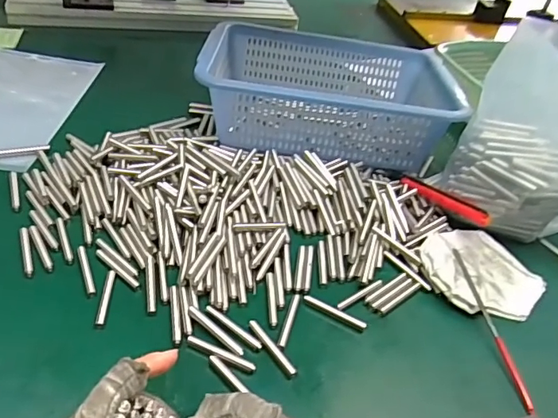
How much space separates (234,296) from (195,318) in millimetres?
43

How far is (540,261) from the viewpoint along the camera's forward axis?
564 millimetres

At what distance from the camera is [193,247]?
469 millimetres

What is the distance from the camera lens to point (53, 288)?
43.3 cm

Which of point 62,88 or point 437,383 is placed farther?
point 62,88

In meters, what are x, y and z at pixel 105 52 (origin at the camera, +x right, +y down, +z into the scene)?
(-0.323, -0.291, 0.936)

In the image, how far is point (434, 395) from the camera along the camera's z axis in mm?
412

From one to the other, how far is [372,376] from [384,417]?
0.112 feet

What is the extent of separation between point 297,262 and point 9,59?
53.2 centimetres

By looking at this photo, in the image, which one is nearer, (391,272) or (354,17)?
(391,272)

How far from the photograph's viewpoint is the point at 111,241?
47.9cm

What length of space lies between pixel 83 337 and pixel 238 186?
220 millimetres

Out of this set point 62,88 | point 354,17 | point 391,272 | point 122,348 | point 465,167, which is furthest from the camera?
point 354,17

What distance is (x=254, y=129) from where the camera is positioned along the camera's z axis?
25.96 inches

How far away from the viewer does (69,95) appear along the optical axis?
67.6cm

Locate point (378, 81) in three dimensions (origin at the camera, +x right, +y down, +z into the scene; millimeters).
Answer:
(146, -188, 753)

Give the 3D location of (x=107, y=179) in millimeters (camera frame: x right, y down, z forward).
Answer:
(-180, -30, 528)

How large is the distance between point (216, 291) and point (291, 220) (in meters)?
0.130

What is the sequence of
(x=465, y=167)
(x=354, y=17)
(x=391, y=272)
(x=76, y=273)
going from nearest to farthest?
1. (x=76, y=273)
2. (x=391, y=272)
3. (x=465, y=167)
4. (x=354, y=17)

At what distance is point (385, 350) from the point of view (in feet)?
1.425

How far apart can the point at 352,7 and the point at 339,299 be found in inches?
35.85

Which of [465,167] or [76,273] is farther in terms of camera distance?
[465,167]

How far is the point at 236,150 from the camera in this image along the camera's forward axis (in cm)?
57.4
